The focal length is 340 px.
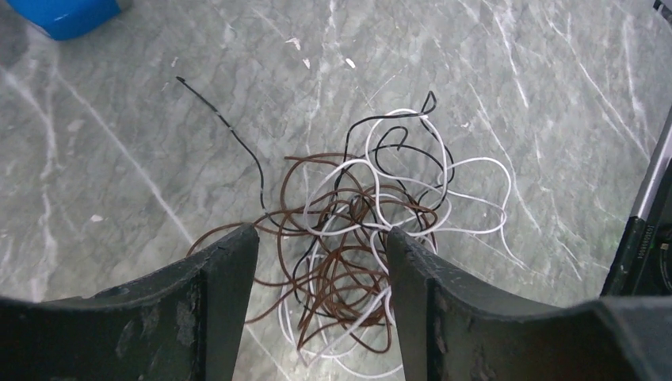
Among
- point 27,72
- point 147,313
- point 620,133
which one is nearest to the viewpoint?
point 147,313

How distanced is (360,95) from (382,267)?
12.1 cm

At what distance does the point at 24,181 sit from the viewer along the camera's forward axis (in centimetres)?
18.4

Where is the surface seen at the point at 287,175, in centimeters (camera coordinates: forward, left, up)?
(22.2, 3.1, 1.1)

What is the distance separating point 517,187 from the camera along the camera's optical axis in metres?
0.272

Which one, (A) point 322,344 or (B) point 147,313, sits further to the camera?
(A) point 322,344

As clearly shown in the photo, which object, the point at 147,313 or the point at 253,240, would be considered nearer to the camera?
the point at 147,313

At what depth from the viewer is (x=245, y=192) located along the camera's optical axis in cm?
21.5

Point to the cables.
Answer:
(357, 230)

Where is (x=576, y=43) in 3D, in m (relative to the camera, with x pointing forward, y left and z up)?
(0.307, -0.219, 0.135)

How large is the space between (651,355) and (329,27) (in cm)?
25.1

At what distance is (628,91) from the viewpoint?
1.044 feet

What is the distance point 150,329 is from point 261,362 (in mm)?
164

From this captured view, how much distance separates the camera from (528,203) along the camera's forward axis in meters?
0.274

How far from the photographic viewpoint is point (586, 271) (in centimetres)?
28.3

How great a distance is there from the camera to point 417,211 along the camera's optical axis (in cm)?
24.3

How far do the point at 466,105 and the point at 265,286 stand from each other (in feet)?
0.659

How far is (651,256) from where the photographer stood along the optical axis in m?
0.296
